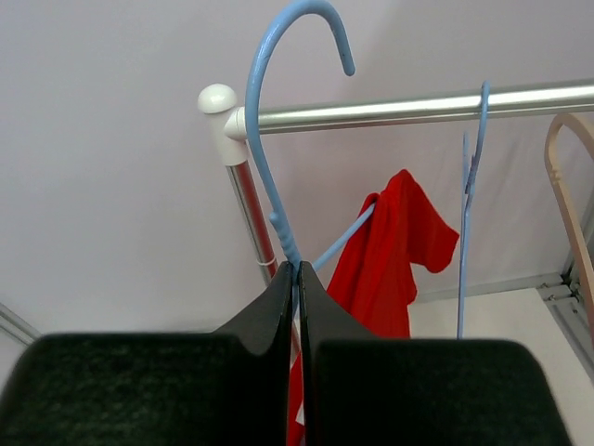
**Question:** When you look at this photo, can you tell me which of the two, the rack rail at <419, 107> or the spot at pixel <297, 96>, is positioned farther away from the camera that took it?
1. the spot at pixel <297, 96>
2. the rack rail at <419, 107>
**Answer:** 1

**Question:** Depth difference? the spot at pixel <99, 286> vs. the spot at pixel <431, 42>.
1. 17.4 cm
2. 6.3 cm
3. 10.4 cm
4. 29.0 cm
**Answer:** 4

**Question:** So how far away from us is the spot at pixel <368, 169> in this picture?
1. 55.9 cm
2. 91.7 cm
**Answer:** 1

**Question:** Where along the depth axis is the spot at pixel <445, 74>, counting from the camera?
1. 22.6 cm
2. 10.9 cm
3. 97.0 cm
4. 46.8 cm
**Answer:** 4

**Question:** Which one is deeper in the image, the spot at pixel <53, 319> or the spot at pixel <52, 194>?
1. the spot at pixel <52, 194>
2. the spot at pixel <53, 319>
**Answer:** 2

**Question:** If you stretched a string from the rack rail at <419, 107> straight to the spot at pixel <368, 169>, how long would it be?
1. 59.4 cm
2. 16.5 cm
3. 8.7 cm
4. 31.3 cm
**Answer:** 4

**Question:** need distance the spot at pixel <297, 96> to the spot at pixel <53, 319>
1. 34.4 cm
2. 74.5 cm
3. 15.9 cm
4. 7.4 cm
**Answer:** 2

